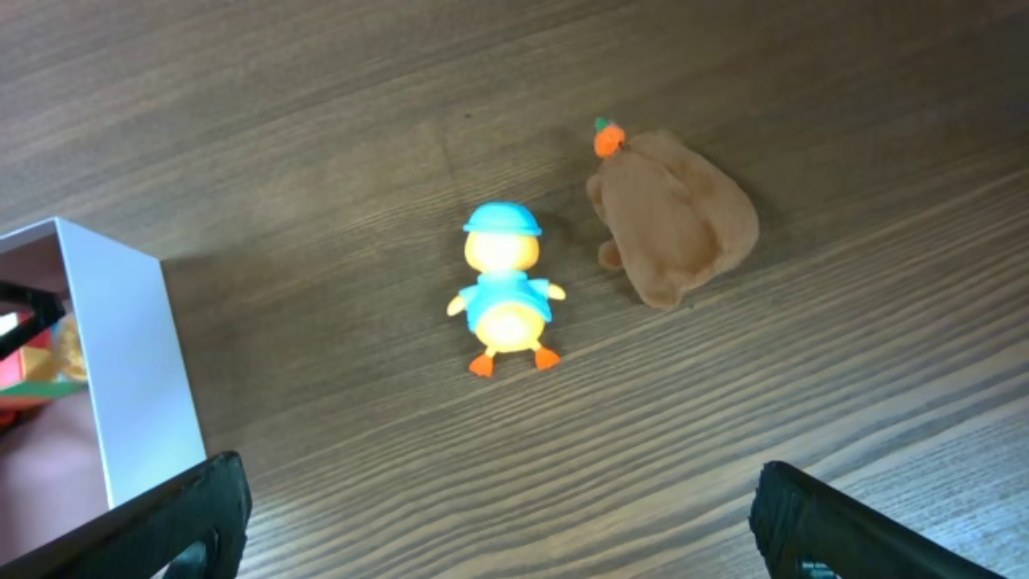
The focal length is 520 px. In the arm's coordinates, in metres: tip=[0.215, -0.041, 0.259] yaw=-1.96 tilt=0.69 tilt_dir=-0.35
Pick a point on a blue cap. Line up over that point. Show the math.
Blue cap: pixel (502, 216)
Spot straight below the gripper: (524, 440)
Offset right in the picture ≈ -0.014 m
Offset up in the picture ≈ 0.145 m
Picture right, in the arm's axes = (cos(yaw), sin(yaw)) = (cos(-1.96), sin(-1.96)) = (-0.379, -0.925)
Picture up, in the arm's axes = (-sin(yaw), cos(yaw)) = (0.925, -0.379)
Move = offset right * picture right + offset up * picture up = -0.014 * (-0.379, -0.925) + 0.145 * (0.925, -0.379) = (0.139, -0.042) m
Goal = tip + move = (0.215, -0.041) + (0.139, -0.042) = (0.354, -0.083) m
Distance to move = sqrt(0.139^2 + (-0.042)^2) = 0.145 m
Lined up before moving (within 0.02 m)? 0.145 >= 0.02, so no
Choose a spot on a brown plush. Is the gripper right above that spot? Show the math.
Brown plush: pixel (672, 208)
Spot straight below the gripper: (524, 440)
Offset right in the picture ≈ 0.089 m
Offset up in the picture ≈ 0.136 m
Picture right, in the arm's axes = (cos(yaw), sin(yaw)) = (cos(-1.96), sin(-1.96)) = (-0.379, -0.925)
Picture up, in the arm's axes = (-sin(yaw), cos(yaw)) = (0.925, -0.379)
Move = offset right * picture right + offset up * picture up = 0.089 * (-0.379, -0.925) + 0.136 * (0.925, -0.379) = (0.092, -0.134) m
Goal = tip + move = (0.215, -0.041) + (0.092, -0.134) = (0.307, -0.175) m
Distance to move = sqrt(0.092^2 + (-0.134)^2) = 0.163 m
Lined up (within 0.02 m)? 0.163 >= 0.02, so no
